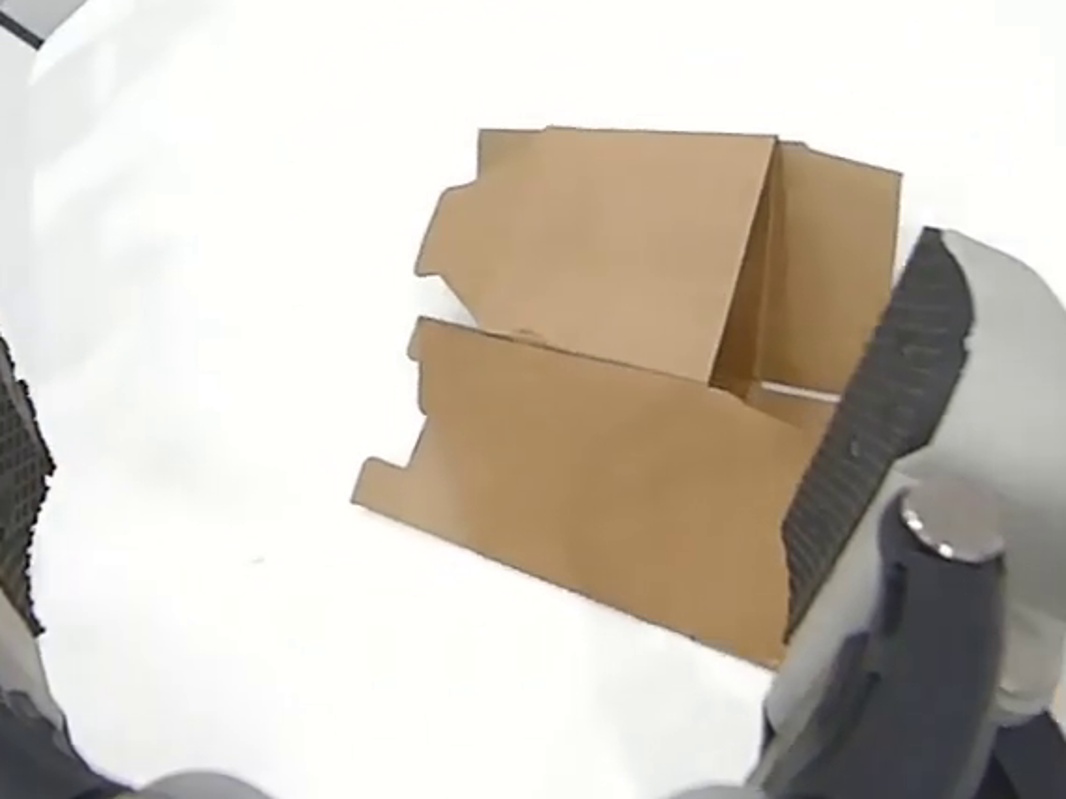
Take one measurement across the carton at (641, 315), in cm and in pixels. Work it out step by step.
True size: about 14.8 cm
Opposite edges: (561, 584), (695, 136)
Size in pixels = sqrt((695 - 561)^2 + (584 - 136)^2) = 468 px
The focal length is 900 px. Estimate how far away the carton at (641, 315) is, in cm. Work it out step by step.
Depth = focal length * true size / size in pixels = 900 * 14.8 / 468 = 28.5 cm
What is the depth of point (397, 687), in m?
0.309
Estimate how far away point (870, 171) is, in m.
0.249
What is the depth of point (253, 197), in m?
0.471
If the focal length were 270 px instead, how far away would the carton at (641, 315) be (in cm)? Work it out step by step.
Depth = focal length * true size / size in pixels = 270 * 14.8 / 468 = 8.5 cm
